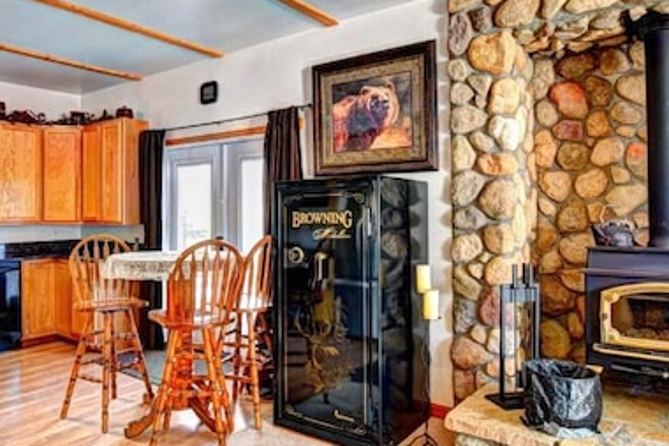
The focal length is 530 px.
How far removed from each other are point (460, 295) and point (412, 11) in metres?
1.87

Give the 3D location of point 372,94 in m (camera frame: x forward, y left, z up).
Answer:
(3.69, -0.25, 0.89)

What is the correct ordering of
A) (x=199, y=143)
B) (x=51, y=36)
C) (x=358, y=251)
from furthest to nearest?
(x=199, y=143) > (x=51, y=36) > (x=358, y=251)

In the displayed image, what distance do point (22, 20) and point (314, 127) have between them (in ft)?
7.29

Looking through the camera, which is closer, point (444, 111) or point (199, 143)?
point (444, 111)

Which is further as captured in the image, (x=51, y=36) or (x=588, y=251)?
(x=51, y=36)

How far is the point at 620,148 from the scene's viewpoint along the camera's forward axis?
136 inches

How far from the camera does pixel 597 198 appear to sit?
3537 mm

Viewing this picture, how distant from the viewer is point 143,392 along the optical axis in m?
3.92

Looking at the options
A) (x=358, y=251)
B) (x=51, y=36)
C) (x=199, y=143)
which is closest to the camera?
(x=358, y=251)

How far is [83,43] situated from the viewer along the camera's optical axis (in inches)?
161

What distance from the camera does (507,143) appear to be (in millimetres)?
3217

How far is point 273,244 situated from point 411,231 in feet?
2.87

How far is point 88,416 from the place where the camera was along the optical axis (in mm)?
3401

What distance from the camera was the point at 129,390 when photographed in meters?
3.95

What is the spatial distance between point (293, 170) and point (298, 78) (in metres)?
0.72

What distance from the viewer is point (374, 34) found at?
12.2 ft

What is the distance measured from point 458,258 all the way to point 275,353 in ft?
4.20

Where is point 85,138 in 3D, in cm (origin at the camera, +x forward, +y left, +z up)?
(542, 266, 90)

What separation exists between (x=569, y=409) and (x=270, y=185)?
8.21 feet

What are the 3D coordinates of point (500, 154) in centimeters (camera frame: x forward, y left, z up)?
(324, -96, 41)

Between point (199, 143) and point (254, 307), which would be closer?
point (254, 307)

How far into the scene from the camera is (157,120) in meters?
5.13
